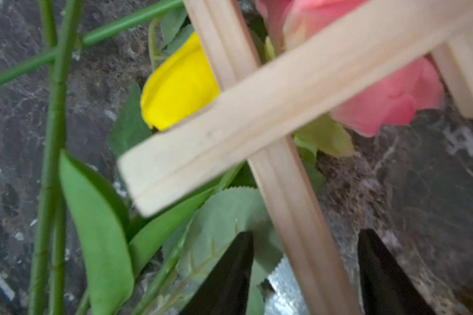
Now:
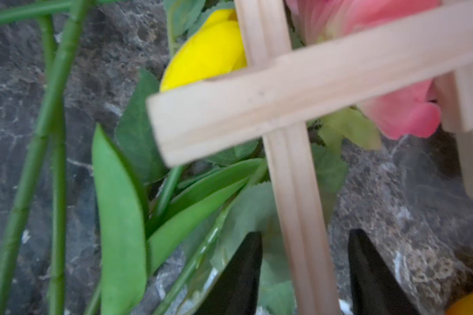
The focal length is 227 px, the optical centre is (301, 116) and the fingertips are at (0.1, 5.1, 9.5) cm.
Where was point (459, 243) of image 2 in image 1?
[460, 281]
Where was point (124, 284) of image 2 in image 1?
[111, 287]
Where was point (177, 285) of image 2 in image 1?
[152, 286]
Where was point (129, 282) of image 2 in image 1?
[116, 285]
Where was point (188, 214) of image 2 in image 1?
[161, 221]
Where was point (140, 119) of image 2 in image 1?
[125, 126]
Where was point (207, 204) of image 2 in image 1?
[178, 212]
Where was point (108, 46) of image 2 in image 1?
[107, 58]
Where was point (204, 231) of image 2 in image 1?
[177, 237]
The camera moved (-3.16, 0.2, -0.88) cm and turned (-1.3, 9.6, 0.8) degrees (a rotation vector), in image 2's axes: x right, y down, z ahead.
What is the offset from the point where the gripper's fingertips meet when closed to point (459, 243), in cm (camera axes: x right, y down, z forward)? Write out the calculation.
Same point in image 1: (460, 281)
Lens distortion: small
Without the rotation = (460, 281) rotated by (1.3, -9.6, -0.8) degrees = (409, 257)
Parallax in x = 409 - 459 = -50 px
Pixels from centre = 409 - 301 = 108 px
Depth = (focal length · move right - pixels from centre · move ahead) / parallax = (227 · (-3.16) - 108 · (-0.88)) / (-50) = (-717.32 - (-95.04)) / (-50) = -622.28 / (-50) = 12.4 cm
Right of the camera ≈ 8.7 cm
Down from the camera ≈ 6.5 cm
Offset = (right, down, depth) - fingertips = (8.7, 6.5, 12.4) - (0.1, 5.1, 9.5) = (8.6, 1.4, 2.9) cm
Between the fingers? no
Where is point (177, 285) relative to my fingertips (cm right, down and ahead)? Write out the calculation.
Same point in image 1: (152, 286)
Lens distortion: small
Without the rotation = (152, 286) rotated by (1.3, -9.6, -0.8) degrees = (97, 303)
Parallax in x = 97 - 177 = -80 px
Pixels from centre = 97 - 301 = -204 px
Depth = (focal length · move right - pixels from centre · move ahead) / parallax = (227 · (-3.16) - (-204) · (-0.88)) / (-80) = (-717.32 - 179.52) / (-80) = -896.84 / (-80) = 11.2 cm
Right of the camera ≈ -6.1 cm
Down from the camera ≈ 7.8 cm
Offset = (right, down, depth) - fingertips = (-6.1, 7.8, 11.2) - (0.1, 5.1, 9.5) = (-6.2, 2.7, 1.7) cm
Between the fingers? no
